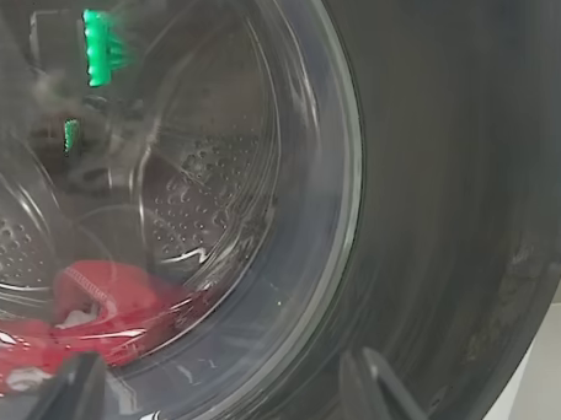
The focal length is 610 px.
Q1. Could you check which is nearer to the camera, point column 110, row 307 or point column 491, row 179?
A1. point column 491, row 179

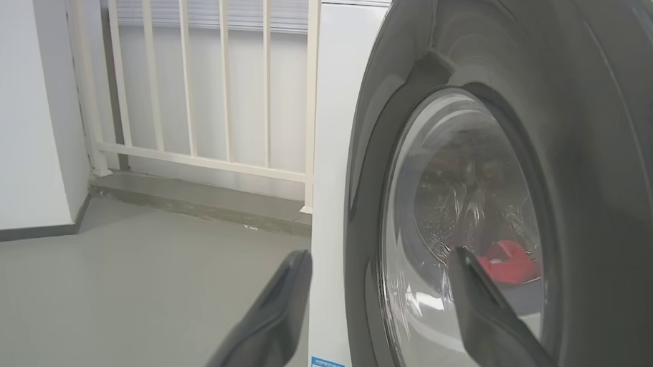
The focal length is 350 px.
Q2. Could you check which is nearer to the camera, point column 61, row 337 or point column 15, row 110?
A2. point column 61, row 337

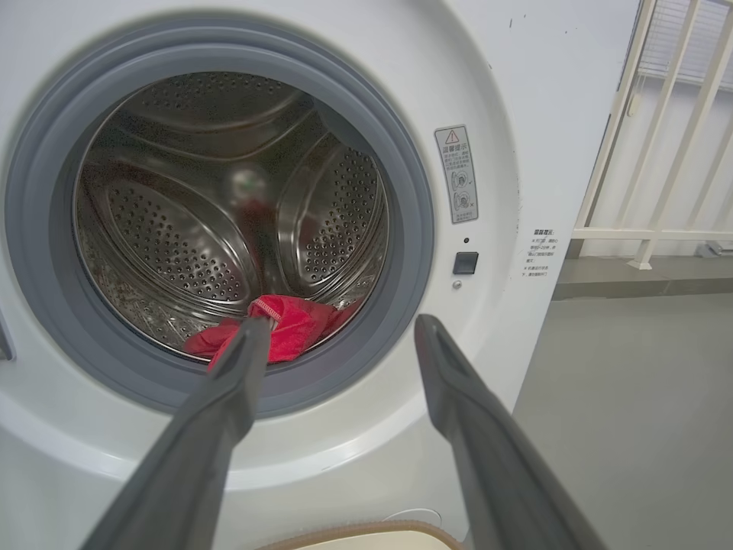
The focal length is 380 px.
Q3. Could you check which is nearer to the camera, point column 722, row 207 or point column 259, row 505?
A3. point column 259, row 505

